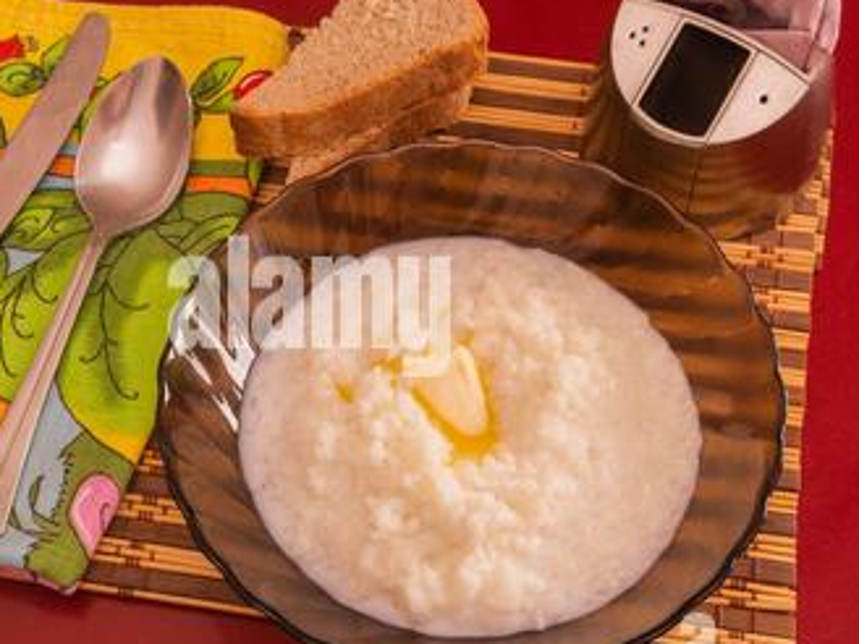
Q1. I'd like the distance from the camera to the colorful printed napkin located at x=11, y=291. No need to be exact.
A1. 722 millimetres

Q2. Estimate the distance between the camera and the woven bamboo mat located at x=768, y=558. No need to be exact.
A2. 666 millimetres

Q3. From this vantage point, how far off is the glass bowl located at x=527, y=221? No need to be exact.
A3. 709 millimetres

